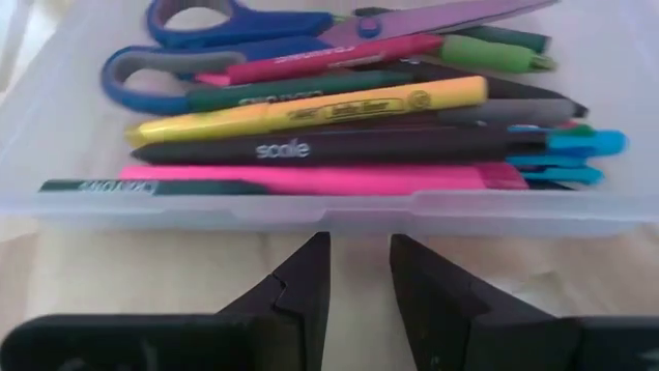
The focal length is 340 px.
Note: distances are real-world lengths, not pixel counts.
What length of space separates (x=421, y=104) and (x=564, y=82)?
7.8 centimetres

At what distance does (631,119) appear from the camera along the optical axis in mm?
127

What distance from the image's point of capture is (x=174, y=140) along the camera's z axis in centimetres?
12.2

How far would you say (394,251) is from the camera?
101mm

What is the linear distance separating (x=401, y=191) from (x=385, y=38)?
57mm

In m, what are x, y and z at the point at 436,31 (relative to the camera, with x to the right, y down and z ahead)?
(0.040, -0.057, 0.125)

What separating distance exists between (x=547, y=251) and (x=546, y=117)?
0.143 ft

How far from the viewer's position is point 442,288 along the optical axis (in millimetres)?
68

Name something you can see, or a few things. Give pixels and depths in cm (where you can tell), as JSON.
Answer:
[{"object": "pink pen", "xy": [320, 177], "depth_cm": 10.8}, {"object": "blue-handled scissors", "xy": [205, 24]}, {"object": "yellow highlighter", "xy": [308, 111], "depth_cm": 11.0}]

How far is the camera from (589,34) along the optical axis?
15.0cm

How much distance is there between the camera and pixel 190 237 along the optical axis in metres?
0.130

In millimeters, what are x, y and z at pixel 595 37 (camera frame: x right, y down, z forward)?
(118, -66, 149)

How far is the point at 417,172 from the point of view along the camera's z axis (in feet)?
0.345

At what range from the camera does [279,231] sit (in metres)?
0.121

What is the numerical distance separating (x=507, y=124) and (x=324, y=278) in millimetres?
77

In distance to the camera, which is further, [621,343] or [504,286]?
[504,286]

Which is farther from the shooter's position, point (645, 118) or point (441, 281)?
point (645, 118)

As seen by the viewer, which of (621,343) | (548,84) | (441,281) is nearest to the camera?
(621,343)
